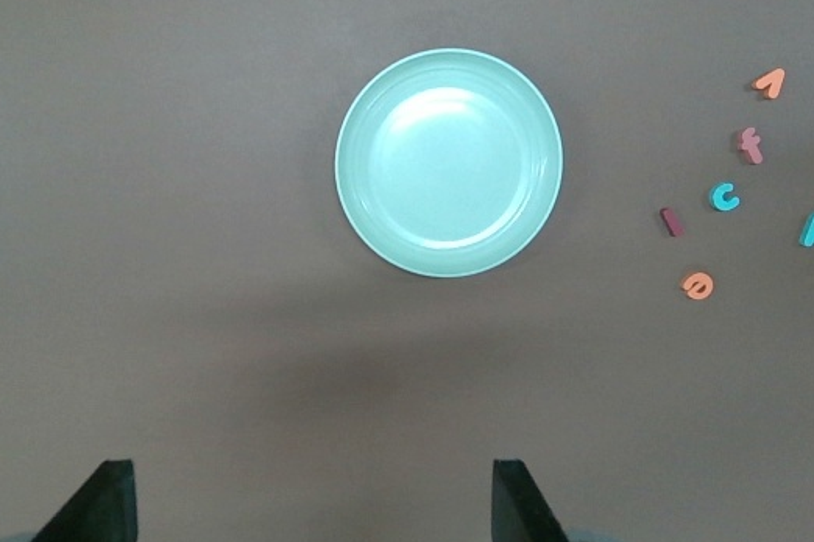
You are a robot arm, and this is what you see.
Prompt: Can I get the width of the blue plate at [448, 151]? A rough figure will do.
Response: The blue plate at [448, 151]: about 20 centimeters.

